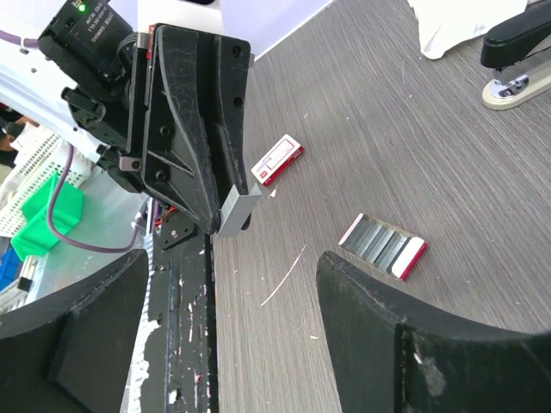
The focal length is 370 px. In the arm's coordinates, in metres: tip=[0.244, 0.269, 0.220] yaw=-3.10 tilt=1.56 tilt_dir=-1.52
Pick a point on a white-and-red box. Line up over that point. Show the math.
White-and-red box: pixel (286, 151)
Going straight down, the gripper lands at: (394, 376)
Error right in the image ~ -0.059 m
Error up in the image ~ 0.279 m
Image right, in the arm's axes = (cos(yaw), sin(yaw)) = (cos(-3.10), sin(-3.10)) = (-0.999, -0.042)
Image up, in the arm's axes = (-sin(yaw), cos(yaw)) = (0.042, -0.999)
Move = error right * image right + error up * image up = -0.059 * (-0.999, -0.042) + 0.279 * (0.042, -0.999) = (0.071, -0.276) m
New position = tip + move = (0.244, 0.269) + (0.071, -0.276) = (0.315, -0.007) m
Length of the move = sqrt(0.071**2 + (-0.276)**2) = 0.285 m
Lined up before moving (within 0.02 m)? 0.285 >= 0.02, so no
